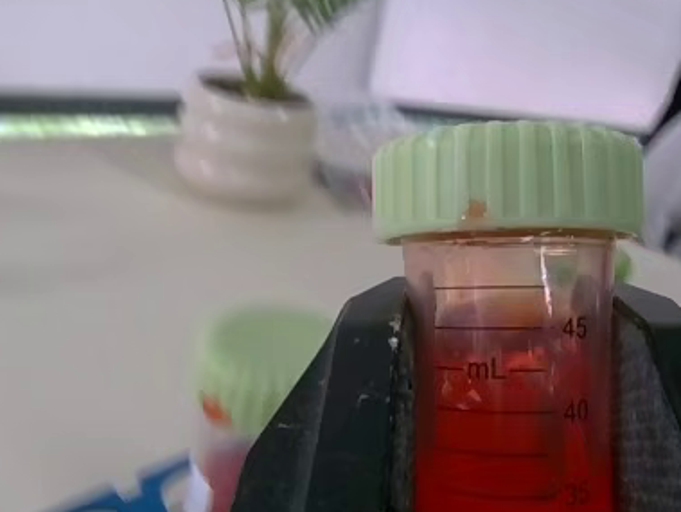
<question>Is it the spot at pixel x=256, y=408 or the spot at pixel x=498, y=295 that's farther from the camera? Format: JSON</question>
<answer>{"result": "spot at pixel x=256, y=408"}</answer>
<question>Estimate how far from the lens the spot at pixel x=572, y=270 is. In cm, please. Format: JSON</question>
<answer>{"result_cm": 8.1}</answer>
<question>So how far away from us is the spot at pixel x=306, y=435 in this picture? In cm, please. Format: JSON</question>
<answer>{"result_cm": 6.7}</answer>
